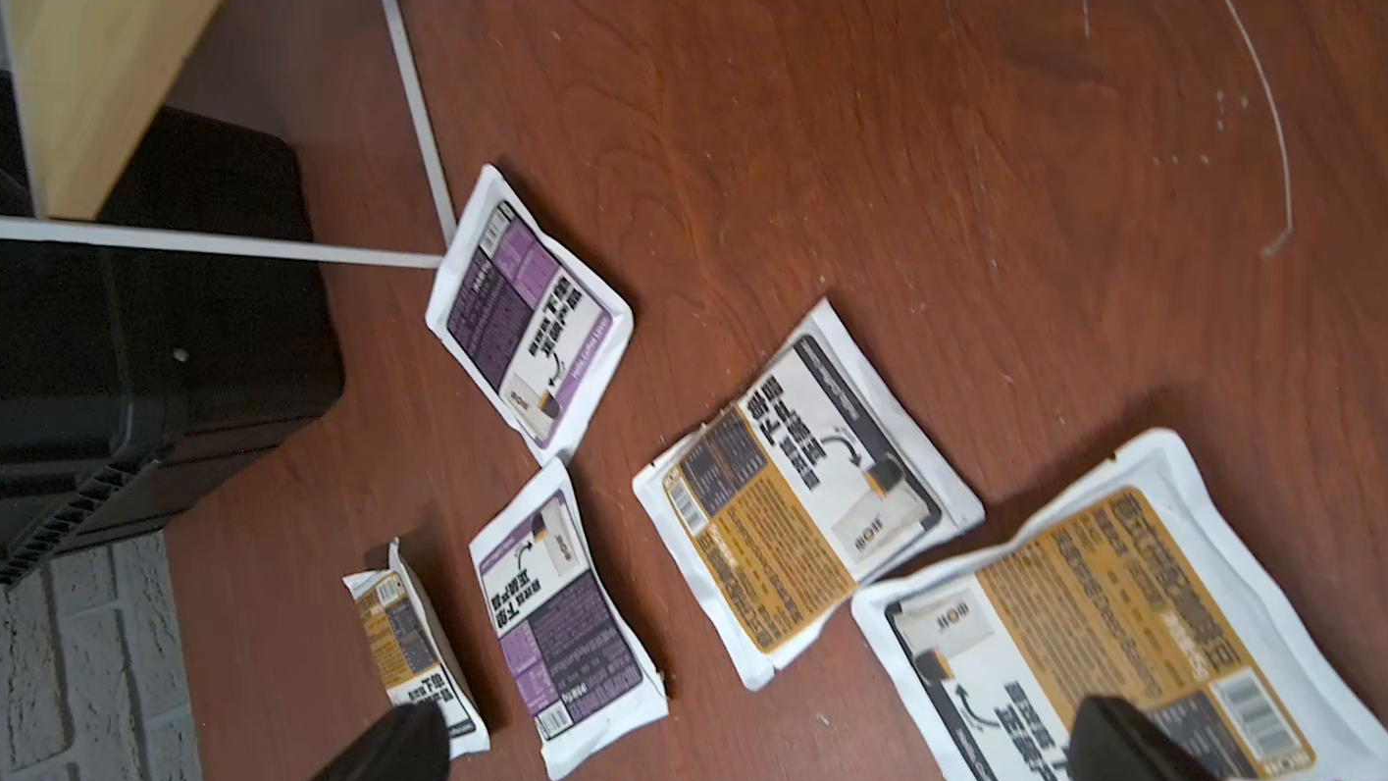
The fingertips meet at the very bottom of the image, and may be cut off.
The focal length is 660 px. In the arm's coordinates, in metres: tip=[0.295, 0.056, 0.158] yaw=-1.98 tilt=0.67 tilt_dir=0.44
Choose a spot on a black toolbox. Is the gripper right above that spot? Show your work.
Black toolbox: pixel (64, 398)
Spot straight below the gripper: (992, 508)
Gap right in the image ~ -0.410 m
Gap up in the image ~ 0.023 m
Image right, in the arm's axes = (cos(yaw), sin(yaw)) = (cos(-1.98), sin(-1.98)) = (-0.398, -0.917)
Image up, in the arm's axes = (-sin(yaw), cos(yaw)) = (0.917, -0.398)
Move = gap right * image right + gap up * image up = -0.410 * (-0.398, -0.917) + 0.023 * (0.917, -0.398) = (0.184, 0.367) m
Goal = tip + move = (0.295, 0.056) + (0.184, 0.367) = (0.479, 0.423) m
Length of the move = sqrt(0.184**2 + 0.367**2) = 0.411 m
Lined up (within 0.02 m)? 0.411 >= 0.02, so no
